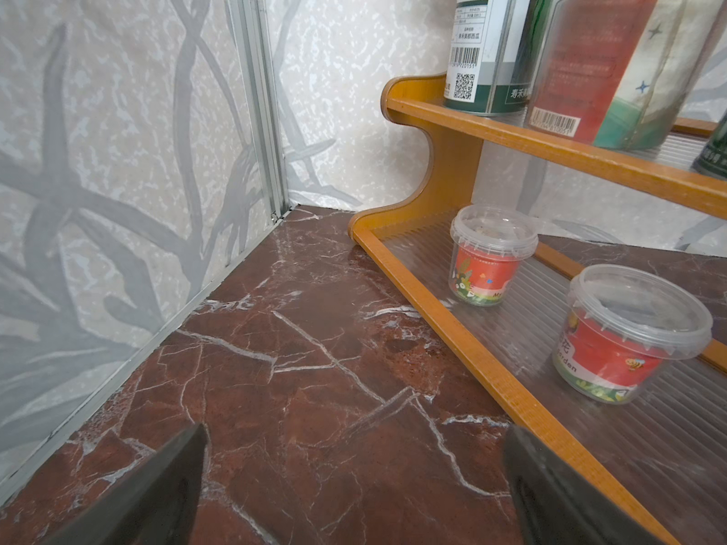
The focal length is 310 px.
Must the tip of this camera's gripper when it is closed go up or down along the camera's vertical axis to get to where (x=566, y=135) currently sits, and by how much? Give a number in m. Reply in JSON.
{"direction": "up", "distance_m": 0.131}

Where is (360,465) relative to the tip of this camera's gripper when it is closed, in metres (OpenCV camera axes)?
(0.001, 0.064, 0.099)

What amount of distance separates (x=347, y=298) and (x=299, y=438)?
140 millimetres

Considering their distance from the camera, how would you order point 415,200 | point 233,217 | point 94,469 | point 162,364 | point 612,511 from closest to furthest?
point 612,511 → point 94,469 → point 162,364 → point 415,200 → point 233,217

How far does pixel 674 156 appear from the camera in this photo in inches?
6.80

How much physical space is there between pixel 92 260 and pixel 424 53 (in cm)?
42.2

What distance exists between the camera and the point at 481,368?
0.739ft

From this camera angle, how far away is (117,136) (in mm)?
269

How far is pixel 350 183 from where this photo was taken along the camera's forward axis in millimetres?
497

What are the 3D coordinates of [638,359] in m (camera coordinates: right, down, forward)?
(0.163, 0.049, 0.188)

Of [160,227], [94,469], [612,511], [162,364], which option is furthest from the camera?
[160,227]

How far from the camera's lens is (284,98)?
44.8 cm

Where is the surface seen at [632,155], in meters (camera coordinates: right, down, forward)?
(0.151, -0.062, 0.178)

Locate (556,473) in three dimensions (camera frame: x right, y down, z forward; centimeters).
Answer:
(4.5, 4.4, 7.4)

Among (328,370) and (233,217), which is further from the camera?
(233,217)

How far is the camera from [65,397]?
0.26 metres

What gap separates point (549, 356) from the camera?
0.27 meters

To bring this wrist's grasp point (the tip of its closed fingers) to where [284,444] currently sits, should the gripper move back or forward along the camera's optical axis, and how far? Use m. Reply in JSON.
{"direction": "forward", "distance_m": 0.108}

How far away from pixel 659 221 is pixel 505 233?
12.37 inches

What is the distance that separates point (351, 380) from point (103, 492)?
0.544 ft

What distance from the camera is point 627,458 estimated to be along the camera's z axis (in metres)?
0.20

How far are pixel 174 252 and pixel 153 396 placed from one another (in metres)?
0.18

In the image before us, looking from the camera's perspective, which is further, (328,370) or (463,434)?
(328,370)

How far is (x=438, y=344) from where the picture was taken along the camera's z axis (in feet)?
0.89

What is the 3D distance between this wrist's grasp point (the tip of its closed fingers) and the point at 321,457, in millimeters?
121

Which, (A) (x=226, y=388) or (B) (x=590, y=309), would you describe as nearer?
(B) (x=590, y=309)

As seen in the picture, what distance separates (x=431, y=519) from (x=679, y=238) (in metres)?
0.49
